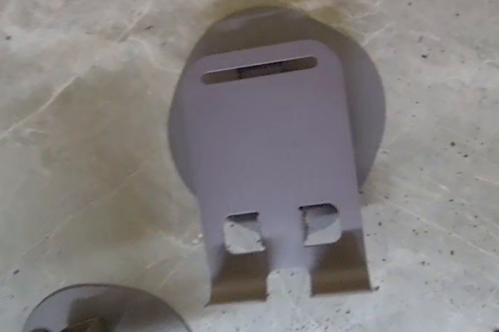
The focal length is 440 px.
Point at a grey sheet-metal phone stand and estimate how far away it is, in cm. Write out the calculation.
Location: (261, 120)
Edge pixels: (190, 186), (356, 161)
Apparent span = sqrt((356 - 190)^2 + (186 - 161)^2) = 168 px
True span ≈ 6.3 cm
Distance = focal length * true span / apparent span = 440 * 6.3 / 168 = 16.5 cm
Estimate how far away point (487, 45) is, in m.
0.171
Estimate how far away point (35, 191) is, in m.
0.192
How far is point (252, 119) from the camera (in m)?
0.164
